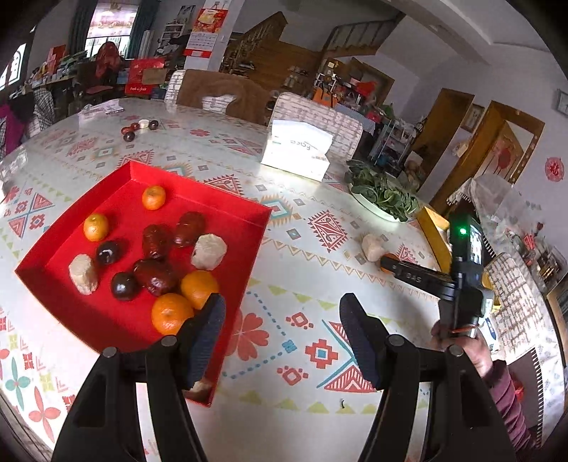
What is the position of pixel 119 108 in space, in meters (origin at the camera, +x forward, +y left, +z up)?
(0.470, 0.541, 0.435)

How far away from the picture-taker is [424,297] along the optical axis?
1.024 feet

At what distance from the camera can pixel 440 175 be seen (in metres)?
2.339

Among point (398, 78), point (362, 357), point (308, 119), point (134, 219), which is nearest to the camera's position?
point (362, 357)

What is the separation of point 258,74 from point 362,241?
3762 millimetres

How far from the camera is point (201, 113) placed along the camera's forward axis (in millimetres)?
584

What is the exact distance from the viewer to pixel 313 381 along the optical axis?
6.74 inches

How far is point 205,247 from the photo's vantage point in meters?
0.207

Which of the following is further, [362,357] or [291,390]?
[291,390]

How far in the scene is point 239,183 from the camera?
0.355m

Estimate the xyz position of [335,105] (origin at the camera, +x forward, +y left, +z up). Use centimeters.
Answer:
(230.3, -64.9, 166.7)

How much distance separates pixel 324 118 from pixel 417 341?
2.868ft

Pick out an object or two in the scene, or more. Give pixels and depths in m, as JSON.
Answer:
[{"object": "red tray", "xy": [117, 320], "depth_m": 0.142}, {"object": "white tissue box", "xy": [296, 155], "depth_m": 0.414}]

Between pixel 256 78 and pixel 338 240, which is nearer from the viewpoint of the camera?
pixel 338 240

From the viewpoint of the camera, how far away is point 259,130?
59.6 cm

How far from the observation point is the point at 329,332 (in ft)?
0.710

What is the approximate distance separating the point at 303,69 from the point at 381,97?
5.923 ft

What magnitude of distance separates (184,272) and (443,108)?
4142mm
